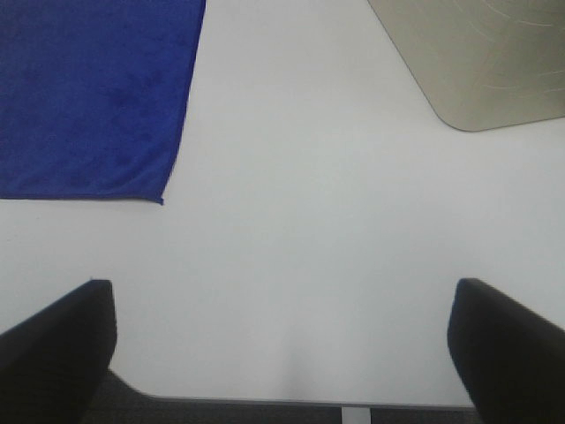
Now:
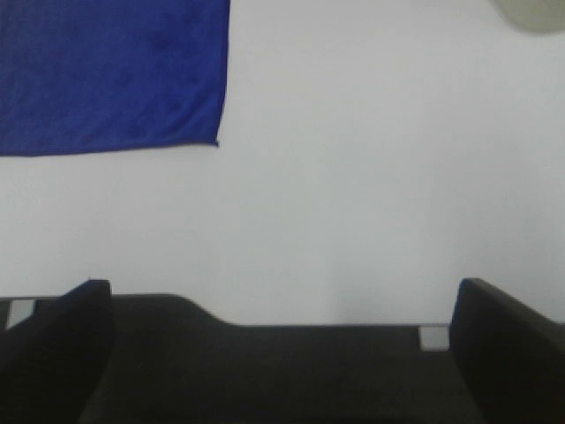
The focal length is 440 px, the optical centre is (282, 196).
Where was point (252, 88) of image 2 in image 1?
[205, 152]
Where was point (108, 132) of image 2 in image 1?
[48, 179]
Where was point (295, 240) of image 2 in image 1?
[231, 304]
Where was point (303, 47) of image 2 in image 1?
[258, 120]
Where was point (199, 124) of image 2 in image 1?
[146, 179]
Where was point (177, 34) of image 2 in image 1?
[137, 95]
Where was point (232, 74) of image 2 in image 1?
[187, 137]
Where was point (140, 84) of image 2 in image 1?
[92, 136]
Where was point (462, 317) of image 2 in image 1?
on the gripper
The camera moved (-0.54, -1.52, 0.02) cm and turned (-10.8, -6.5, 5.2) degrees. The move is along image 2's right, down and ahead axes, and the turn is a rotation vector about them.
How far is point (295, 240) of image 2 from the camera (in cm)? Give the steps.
Match in image 1: (231, 304)
Lens distortion: small
With the camera's turn undone = (231, 304) rotated by (10.8, 6.5, -5.2) degrees = (288, 220)
Parallax in y = 220 - 240 = -20 px
Pixels from centre = 220 - 196 = 24 px
Depth = (focal length * move down - pixels from centre * move ahead) / parallax = (440 * (-1.52) - 24 * 0.02) / (-20) = (-668.8 - 0.48) / (-20) = -669.28 / (-20) = 33.5 cm
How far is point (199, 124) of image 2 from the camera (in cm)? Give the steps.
Match in image 1: (146, 179)
Lens distortion: small
With the camera's turn undone = (146, 179) rotated by (10.8, 6.5, -5.2) degrees = (192, 106)
Parallax in y = 106 - 124 = -18 px
Pixels from centre = 106 - 196 = -90 px
Depth = (focal length * move down - pixels from centre * move ahead) / parallax = (440 * (-1.52) - (-90) * 0.02) / (-18) = (-668.8 - (-1.8)) / (-18) = -667 / (-18) = 37.1 cm
